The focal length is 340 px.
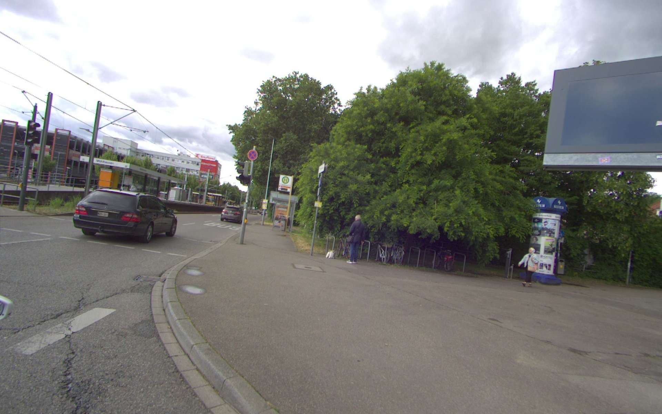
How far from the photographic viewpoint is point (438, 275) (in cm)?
1283

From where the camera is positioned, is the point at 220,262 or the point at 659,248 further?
the point at 659,248

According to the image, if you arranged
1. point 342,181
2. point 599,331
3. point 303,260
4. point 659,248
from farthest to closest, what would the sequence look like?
point 659,248 > point 342,181 > point 303,260 > point 599,331

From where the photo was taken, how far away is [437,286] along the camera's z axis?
1001 cm

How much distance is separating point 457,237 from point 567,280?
11238 millimetres

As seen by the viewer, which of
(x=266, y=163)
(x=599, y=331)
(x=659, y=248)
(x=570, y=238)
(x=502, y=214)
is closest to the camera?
(x=599, y=331)

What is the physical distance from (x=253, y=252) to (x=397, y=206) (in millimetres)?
6526

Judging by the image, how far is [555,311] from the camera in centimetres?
881

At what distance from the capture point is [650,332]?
8.11 metres

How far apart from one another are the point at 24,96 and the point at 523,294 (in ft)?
109

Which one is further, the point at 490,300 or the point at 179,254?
the point at 179,254

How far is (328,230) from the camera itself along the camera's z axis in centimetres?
1548

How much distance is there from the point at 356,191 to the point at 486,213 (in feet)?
19.8

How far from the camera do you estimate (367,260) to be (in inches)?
596

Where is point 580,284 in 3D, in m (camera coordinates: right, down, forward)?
(13.86, 3.65, 19.05)

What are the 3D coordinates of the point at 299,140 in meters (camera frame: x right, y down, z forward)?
(-4.54, -10.02, 47.01)

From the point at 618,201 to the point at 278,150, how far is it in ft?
114

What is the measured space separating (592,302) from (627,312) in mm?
1225

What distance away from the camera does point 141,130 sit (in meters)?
25.3

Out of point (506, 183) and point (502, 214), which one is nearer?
point (502, 214)

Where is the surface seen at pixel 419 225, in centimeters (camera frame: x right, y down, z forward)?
(326, 34, 1285)

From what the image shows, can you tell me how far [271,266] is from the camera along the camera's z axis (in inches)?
367

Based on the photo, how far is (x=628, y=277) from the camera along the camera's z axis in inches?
897
